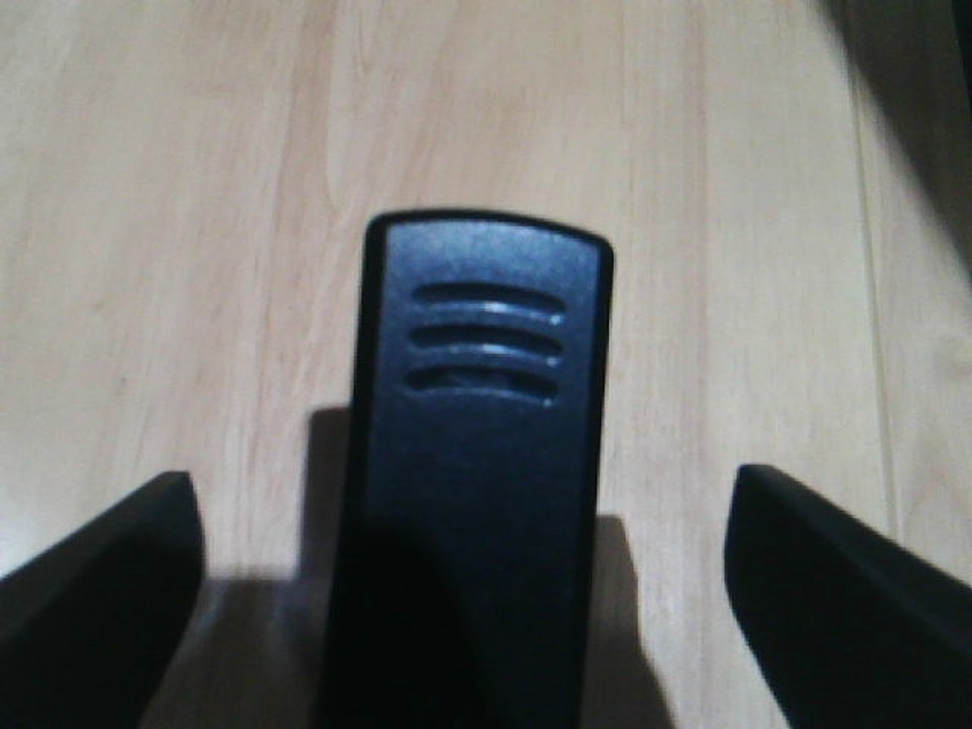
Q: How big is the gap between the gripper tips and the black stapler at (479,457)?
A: ~1.5 inches
